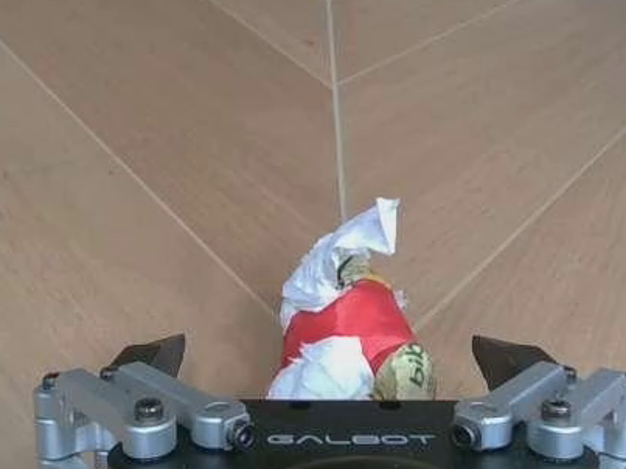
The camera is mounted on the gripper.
Guess how far the spot at (205, 239) is from the lens.
1. 0.276 meters
2. 0.175 meters

1

For this image, determine the depth of the spot at (244, 382).
1. 0.237 meters
2. 0.341 meters
3. 0.489 meters

1

If I'm looking through this camera, how far away is the crumpled red-and-white wrapper seen at (344, 323)?
1. 0.203 meters
2. 0.024 meters
3. 0.100 meters
4. 0.049 meters

1

How far are the spot at (244, 382) and the crumpled red-and-white wrapper seen at (344, 323) from each other?
1. 0.103 meters
2. 0.018 meters
3. 0.057 meters
4. 0.032 meters

3

Say whether the spot at (159, 207) is located less than 0.5 meters from the camera that shot this.
1. No
2. Yes

2

Estimate, in the real 3D scene, the distance from the spot at (159, 207) to the spot at (101, 328).
1. 0.068 meters
2. 0.109 meters
3. 0.042 meters

1

Does the spot at (493, 120) lie beyond 0.2 meters of the camera?
1. No
2. Yes

2

